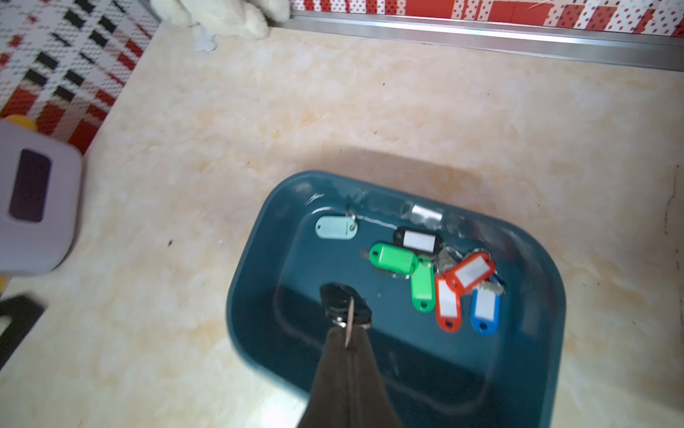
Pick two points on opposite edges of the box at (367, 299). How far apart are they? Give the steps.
True size ~ 25.2 cm
Edge pixels: (239, 264), (561, 353)
Apparent size = sqrt((561 - 239)**2 + (353 - 264)**2) = 334 px
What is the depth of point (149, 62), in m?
0.43
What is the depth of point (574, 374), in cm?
20.1
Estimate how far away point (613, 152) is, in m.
0.24
